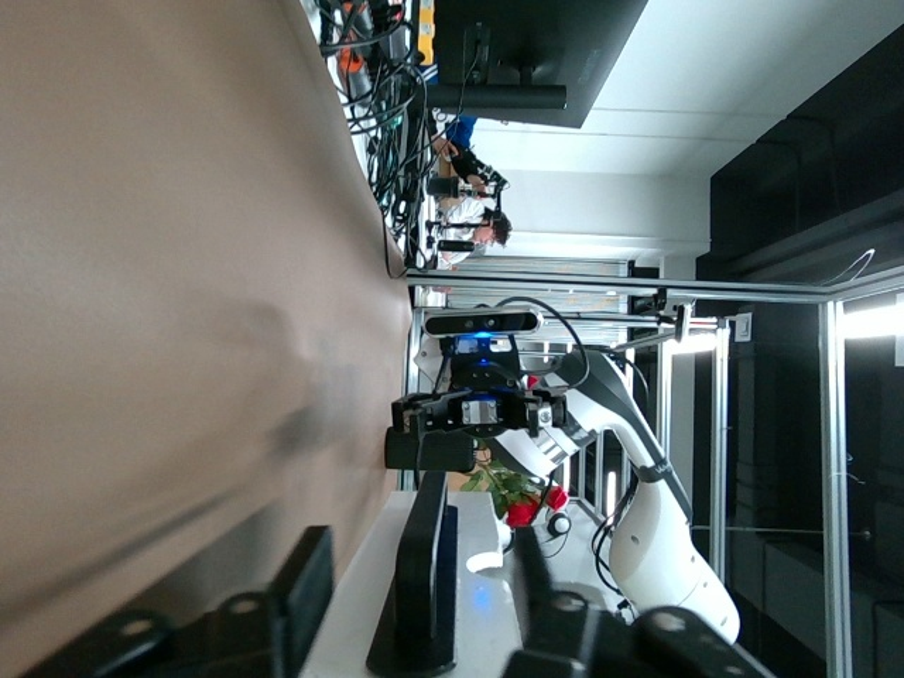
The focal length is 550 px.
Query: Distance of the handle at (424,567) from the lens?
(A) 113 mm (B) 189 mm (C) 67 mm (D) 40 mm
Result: B
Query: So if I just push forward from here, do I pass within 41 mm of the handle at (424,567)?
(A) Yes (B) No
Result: A
